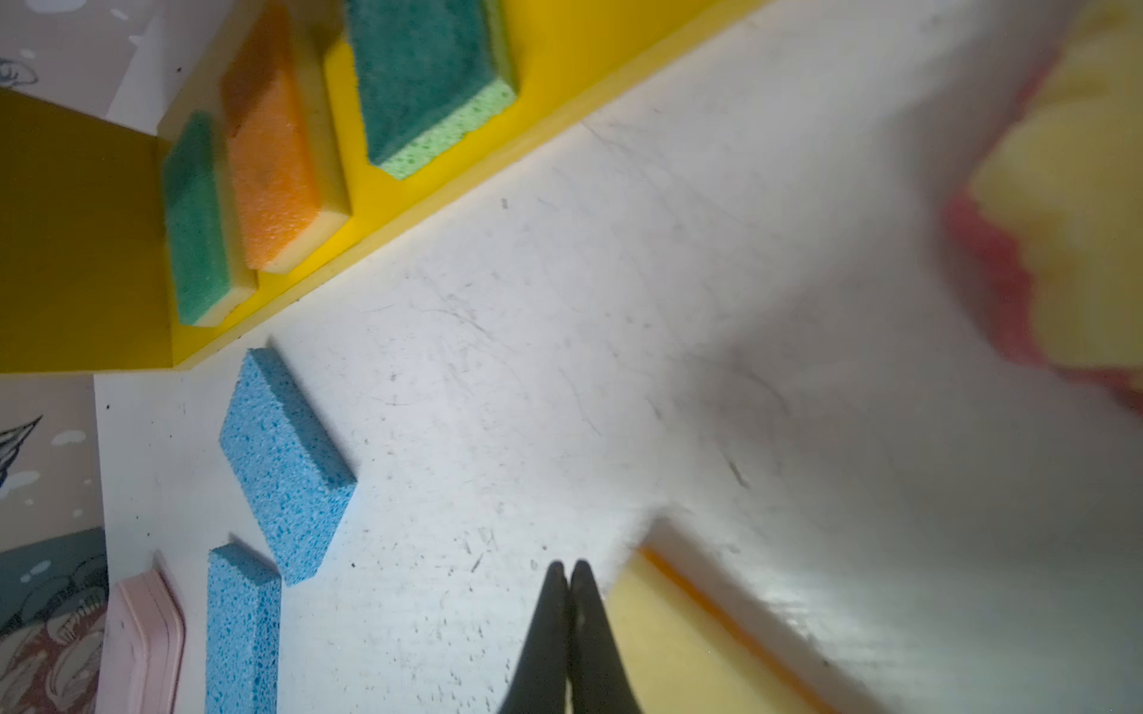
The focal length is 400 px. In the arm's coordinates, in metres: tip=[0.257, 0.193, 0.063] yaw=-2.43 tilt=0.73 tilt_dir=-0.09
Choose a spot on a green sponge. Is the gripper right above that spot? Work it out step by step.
Green sponge: pixel (430, 48)
Going straight down, the gripper lands at: (646, 510)
Offset right in the image ≈ -0.069 m
Offset up in the image ≈ 0.157 m
Image right, in the arm's axes = (cos(yaw), sin(yaw)) = (cos(-2.43), sin(-2.43)) = (-0.757, -0.653)
Image up, in the arm's axes = (-sin(yaw), cos(yaw)) = (0.653, -0.757)
Move = offset right * image right + offset up * image up = -0.069 * (-0.757, -0.653) + 0.157 * (0.653, -0.757) = (0.155, -0.074) m
New position = tip + move = (0.257, 0.193) + (0.155, -0.074) = (0.412, 0.119) m
Distance to move = sqrt(0.155^2 + (-0.074)^2) = 0.172 m
Lined up (within 0.02 m)? 0.172 >= 0.02, so no
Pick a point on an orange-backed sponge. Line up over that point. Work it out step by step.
Orange-backed sponge: pixel (280, 127)
Going straight down, the gripper lands at: (646, 510)
Offset right in the image ≈ -0.177 m
Offset up in the image ≈ 0.159 m
Image right, in the arm's axes = (cos(yaw), sin(yaw)) = (cos(-2.43), sin(-2.43)) = (-0.757, -0.653)
Image up, in the arm's axes = (-sin(yaw), cos(yaw)) = (0.653, -0.757)
Move = offset right * image right + offset up * image up = -0.177 * (-0.757, -0.653) + 0.159 * (0.653, -0.757) = (0.238, -0.005) m
New position = tip + move = (0.257, 0.193) + (0.238, -0.005) = (0.495, 0.188) m
Distance to move = sqrt(0.238^2 + (-0.005)^2) = 0.238 m
Lined up before the move (within 0.02 m)? 0.238 >= 0.02, so no
